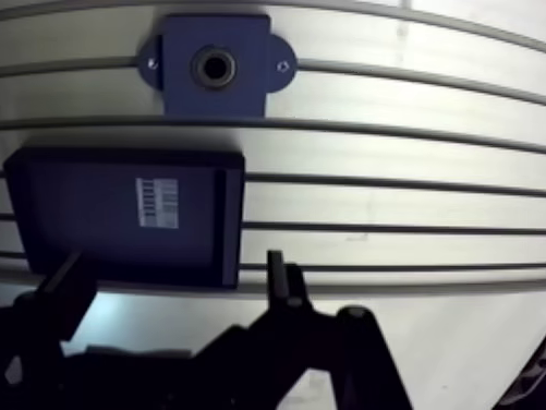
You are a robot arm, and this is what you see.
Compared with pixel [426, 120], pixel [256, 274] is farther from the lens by 0.077 metres.
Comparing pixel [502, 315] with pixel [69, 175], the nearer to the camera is pixel [69, 175].
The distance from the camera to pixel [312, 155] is 0.349 metres.
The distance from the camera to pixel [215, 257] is 0.389 metres.
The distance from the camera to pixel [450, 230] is 0.404 metres.
